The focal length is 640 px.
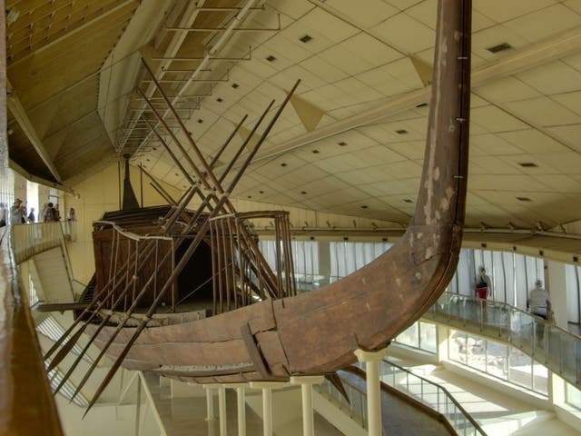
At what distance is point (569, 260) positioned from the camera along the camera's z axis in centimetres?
1149

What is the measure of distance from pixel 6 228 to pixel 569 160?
8.33 meters

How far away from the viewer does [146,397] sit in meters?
17.0

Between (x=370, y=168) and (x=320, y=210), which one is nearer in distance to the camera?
(x=370, y=168)

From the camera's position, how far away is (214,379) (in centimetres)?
705

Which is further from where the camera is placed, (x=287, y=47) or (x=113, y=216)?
(x=113, y=216)

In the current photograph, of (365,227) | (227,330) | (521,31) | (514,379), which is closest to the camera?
(227,330)

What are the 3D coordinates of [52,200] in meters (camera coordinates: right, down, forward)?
(-12.86, -0.96, 34.62)

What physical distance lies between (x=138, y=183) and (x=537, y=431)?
26808mm

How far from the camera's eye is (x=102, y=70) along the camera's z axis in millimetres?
11961

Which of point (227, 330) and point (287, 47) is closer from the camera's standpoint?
point (227, 330)

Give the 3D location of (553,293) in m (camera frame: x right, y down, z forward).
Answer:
(6.24, 1.80, 15.22)

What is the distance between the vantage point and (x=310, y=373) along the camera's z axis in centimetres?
533

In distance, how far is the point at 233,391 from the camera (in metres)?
16.2

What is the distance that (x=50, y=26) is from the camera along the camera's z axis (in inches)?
287

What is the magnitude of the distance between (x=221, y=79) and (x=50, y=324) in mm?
11441

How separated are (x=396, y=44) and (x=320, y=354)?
5582 millimetres

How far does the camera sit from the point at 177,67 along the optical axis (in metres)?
14.2

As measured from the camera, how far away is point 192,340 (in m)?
7.09

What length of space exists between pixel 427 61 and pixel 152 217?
6.81 m

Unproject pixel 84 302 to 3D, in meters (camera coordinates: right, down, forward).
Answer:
(-4.05, 1.67, 12.63)

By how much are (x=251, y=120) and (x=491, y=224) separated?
261 inches

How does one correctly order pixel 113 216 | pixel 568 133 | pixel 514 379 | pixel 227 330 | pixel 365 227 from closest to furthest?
1. pixel 227 330
2. pixel 568 133
3. pixel 113 216
4. pixel 514 379
5. pixel 365 227
